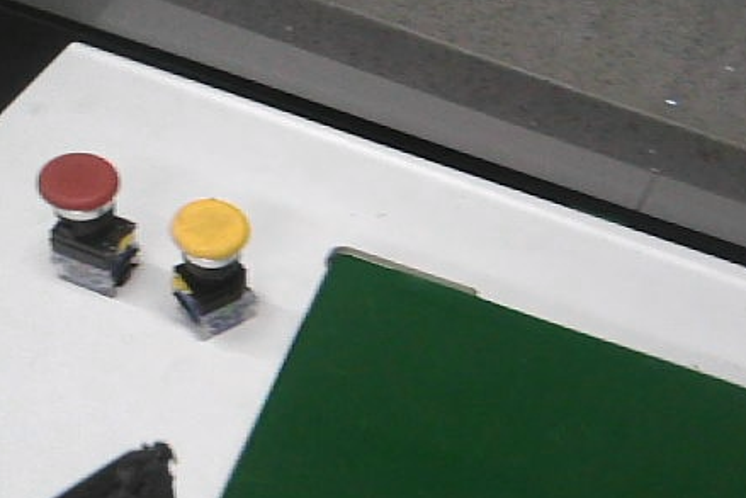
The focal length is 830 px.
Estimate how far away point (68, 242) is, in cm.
43.8
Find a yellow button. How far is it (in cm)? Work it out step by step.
Pixel: (209, 226)
Edges: (172, 229), (248, 229)
Apparent span = 248 - 172 = 76 px
Real span ~ 3.6 cm
Depth = focal length * real span / apparent span = 830 * 3.6 / 76 = 39.3 cm
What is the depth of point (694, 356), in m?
0.53
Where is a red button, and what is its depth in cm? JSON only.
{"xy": [77, 182], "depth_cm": 41.8}
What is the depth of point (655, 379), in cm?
42.3
